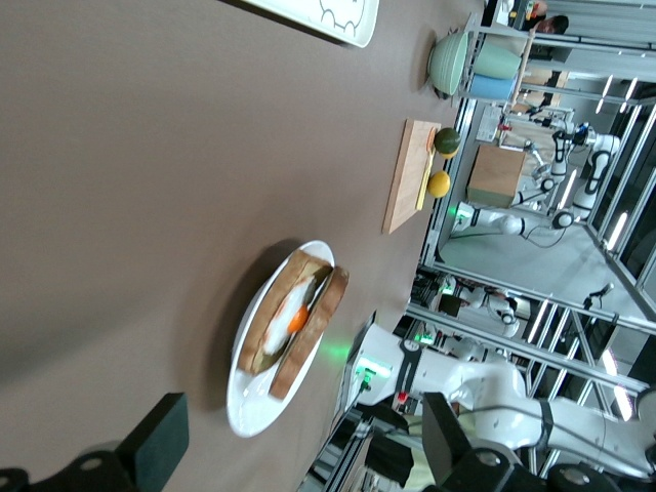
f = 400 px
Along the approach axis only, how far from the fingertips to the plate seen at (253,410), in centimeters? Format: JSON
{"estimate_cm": 24.8}
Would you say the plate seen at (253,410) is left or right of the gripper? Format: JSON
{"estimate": "left"}
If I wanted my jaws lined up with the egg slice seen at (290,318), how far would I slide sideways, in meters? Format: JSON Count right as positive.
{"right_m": -0.030}
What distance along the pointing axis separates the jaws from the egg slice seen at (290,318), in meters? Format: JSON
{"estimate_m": 0.226}
